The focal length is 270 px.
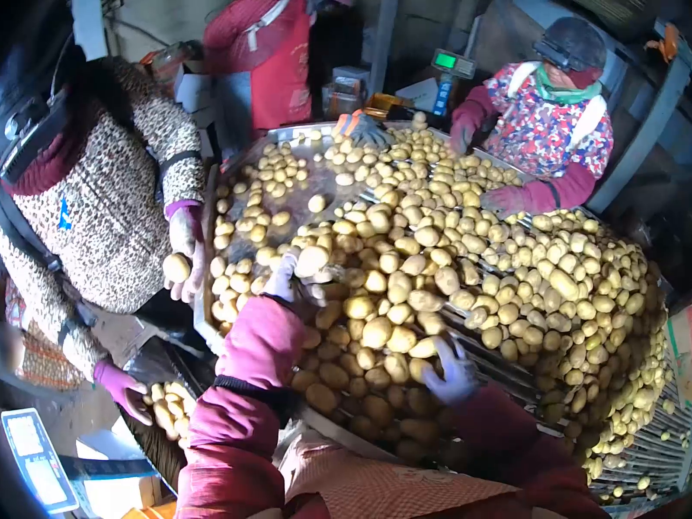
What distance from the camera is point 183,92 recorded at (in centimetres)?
143.5

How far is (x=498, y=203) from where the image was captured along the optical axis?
0.655 m

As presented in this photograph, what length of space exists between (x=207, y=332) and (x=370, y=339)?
302mm

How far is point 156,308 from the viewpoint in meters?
0.712

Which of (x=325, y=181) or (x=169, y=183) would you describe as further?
(x=325, y=181)

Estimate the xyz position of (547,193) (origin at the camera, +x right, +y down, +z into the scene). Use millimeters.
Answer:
(616, -201, 624)

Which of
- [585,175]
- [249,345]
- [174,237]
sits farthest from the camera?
[585,175]

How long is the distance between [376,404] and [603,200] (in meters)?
1.266

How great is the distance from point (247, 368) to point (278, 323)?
0.072m

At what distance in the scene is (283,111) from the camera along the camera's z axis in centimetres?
106.2

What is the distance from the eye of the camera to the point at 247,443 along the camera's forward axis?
9.31 inches

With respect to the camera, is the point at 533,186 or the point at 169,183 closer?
the point at 169,183

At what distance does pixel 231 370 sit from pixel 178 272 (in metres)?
0.198

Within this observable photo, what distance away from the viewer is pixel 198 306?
46.6 centimetres

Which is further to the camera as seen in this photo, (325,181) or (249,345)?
(325,181)

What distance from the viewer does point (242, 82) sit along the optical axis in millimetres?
851

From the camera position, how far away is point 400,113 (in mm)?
1347

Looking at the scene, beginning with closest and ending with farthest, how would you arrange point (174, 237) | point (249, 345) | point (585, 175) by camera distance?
point (249, 345) → point (174, 237) → point (585, 175)

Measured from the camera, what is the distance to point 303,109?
3.818ft

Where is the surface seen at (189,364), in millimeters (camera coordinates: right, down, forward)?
(-427, 284, 588)

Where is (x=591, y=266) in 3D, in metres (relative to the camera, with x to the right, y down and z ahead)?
(0.603, 0.022, 0.445)

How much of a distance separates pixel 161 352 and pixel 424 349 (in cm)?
59.9

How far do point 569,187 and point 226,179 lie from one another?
1061 mm
